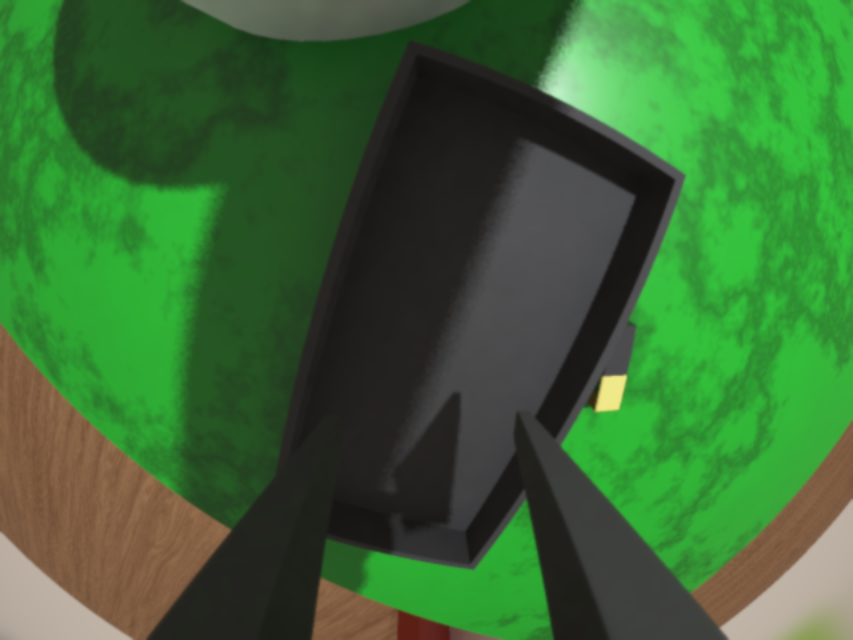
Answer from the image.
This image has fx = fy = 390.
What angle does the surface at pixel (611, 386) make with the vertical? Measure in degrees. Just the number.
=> 90
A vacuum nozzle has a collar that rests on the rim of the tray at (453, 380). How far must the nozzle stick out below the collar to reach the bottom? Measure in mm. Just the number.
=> 30
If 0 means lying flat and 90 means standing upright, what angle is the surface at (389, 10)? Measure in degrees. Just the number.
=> 84
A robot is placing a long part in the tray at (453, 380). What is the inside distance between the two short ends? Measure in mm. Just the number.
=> 245
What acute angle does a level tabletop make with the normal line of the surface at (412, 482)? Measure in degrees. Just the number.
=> 90
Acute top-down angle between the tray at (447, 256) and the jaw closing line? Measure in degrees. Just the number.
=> 69
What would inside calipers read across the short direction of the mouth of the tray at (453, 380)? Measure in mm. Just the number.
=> 124
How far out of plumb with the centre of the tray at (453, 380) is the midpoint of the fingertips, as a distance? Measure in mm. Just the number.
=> 13
